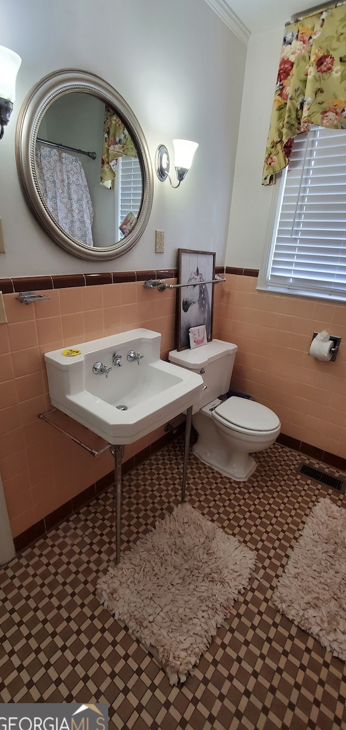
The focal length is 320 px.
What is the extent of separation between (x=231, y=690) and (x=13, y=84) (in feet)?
6.43

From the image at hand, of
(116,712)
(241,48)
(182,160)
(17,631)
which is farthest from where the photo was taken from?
(241,48)

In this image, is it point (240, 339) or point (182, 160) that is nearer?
point (182, 160)

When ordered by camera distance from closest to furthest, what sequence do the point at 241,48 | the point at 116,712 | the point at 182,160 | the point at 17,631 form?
1. the point at 116,712
2. the point at 17,631
3. the point at 182,160
4. the point at 241,48

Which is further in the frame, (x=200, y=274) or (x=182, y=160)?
(x=200, y=274)

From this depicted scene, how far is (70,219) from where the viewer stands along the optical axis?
1245 mm

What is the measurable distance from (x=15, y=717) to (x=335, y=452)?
1923 mm

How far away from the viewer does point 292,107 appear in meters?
1.67

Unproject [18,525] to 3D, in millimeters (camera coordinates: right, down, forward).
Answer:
(-672, 695, 1425)

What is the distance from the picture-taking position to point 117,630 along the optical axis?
3.99 feet

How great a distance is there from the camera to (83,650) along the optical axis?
1.15 m

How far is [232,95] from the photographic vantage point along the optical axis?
6.14 feet

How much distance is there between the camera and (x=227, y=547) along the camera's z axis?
1523 millimetres

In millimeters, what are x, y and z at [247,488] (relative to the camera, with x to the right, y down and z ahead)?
(441, 722, 1918)

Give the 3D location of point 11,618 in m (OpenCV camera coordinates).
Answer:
(-0.60, 0.95, 1.23)

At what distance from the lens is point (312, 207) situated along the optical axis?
1821 millimetres

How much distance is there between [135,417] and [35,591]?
87 cm

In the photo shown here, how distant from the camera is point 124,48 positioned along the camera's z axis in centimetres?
127

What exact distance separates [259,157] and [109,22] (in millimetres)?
1068

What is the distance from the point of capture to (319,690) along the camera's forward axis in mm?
1085

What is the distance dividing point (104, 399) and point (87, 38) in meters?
1.37

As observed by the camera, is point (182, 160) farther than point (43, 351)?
Yes

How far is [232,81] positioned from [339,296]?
1383mm
